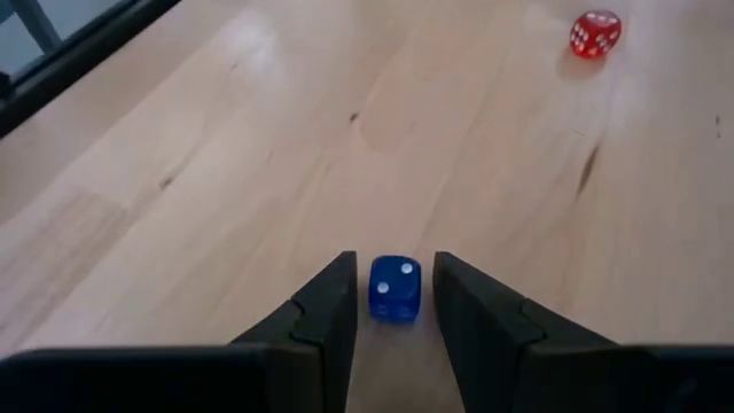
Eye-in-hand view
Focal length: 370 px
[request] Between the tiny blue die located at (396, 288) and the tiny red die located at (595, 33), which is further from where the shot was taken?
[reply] tiny red die
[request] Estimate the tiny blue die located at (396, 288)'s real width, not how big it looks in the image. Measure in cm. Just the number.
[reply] 1.3
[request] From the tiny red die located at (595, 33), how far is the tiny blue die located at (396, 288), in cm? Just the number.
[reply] 14.1
